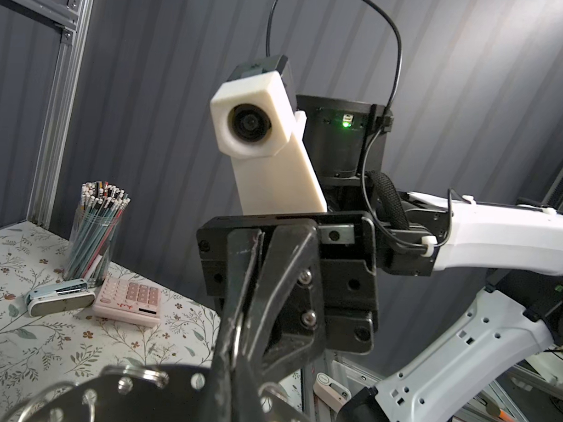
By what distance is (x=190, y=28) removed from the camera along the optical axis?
0.61 meters

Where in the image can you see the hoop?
(152,375)

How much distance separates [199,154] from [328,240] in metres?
0.55

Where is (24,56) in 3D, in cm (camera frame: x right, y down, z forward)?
(-50.9, -28.7, 52.4)

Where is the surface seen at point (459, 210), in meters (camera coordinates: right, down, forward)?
(0.160, -0.002, 0.319)

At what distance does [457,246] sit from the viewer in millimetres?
310

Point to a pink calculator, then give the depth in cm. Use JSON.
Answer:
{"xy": [128, 301], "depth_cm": 55.6}

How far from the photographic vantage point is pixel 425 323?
742 mm

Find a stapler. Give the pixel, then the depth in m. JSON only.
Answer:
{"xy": [59, 299], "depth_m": 0.477}

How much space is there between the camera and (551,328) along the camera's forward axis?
0.39m

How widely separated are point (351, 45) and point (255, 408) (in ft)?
2.15

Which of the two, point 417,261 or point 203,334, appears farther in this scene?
point 203,334

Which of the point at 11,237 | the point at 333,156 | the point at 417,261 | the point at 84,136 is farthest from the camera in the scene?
the point at 84,136

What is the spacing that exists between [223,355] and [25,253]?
697 millimetres

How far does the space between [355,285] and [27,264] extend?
655 mm

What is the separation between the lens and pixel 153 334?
54.7 centimetres

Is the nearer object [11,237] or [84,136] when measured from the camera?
[11,237]

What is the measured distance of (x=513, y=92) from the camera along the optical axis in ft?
2.07

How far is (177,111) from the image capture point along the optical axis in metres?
0.65

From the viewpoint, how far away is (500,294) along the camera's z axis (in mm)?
421
